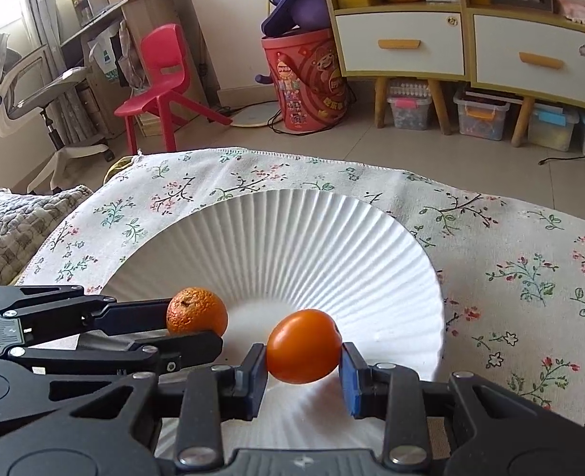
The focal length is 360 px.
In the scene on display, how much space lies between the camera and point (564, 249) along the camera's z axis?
212 mm

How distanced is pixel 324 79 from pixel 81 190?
0.889 meters

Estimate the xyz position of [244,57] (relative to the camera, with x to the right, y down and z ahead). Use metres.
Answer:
(-0.216, -0.814, 1.453)

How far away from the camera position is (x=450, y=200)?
269 mm

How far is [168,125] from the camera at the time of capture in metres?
1.202

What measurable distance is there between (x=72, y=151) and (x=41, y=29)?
81.2cm

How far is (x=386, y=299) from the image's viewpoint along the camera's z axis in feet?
0.593

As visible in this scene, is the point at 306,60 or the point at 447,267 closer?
the point at 447,267

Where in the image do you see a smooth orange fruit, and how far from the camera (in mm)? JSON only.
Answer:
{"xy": [304, 346], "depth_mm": 132}

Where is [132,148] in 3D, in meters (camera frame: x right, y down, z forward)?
(-0.695, -0.399, 1.418)

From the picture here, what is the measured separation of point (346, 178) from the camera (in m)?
0.319

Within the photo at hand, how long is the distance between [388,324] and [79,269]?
302 millimetres

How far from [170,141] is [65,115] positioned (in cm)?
102.2

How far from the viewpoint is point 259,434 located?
14.9 cm

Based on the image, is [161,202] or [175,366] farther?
[161,202]

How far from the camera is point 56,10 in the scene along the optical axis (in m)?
1.421

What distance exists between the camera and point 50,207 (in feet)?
1.357

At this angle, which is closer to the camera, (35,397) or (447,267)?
(35,397)
